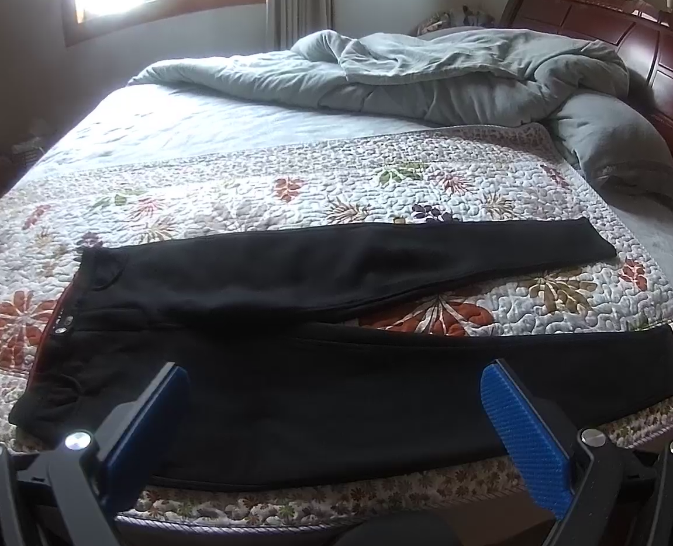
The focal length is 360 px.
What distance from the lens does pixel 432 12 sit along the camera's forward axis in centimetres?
171.5

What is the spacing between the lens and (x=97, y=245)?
1.730ft

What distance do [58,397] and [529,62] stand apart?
4.097ft

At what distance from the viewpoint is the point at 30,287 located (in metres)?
0.43

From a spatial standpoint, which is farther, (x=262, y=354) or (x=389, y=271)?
(x=389, y=271)

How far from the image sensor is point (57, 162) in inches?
32.78

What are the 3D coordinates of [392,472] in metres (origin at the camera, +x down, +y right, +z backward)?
(0.183, 0.051, -0.291)

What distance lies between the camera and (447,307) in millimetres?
431

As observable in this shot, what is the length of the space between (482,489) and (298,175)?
624 millimetres

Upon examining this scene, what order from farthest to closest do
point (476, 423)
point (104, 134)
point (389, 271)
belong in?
point (104, 134) > point (389, 271) > point (476, 423)

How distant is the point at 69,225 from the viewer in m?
0.57

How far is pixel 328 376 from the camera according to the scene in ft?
1.20

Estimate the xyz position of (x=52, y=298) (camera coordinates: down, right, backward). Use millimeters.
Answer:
(44, -433, -422)

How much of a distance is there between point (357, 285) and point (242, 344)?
0.16 meters

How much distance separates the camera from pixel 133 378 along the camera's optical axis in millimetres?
343

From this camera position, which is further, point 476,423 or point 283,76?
point 283,76

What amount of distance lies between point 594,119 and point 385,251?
66.7 cm

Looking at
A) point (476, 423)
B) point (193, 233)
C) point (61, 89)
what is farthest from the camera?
point (61, 89)

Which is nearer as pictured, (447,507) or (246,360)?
(447,507)

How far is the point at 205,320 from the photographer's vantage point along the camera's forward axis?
40.2cm

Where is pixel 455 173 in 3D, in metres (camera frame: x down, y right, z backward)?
(-0.202, 0.245, -0.689)

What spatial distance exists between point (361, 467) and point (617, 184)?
826 millimetres

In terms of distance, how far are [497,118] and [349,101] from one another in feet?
1.43
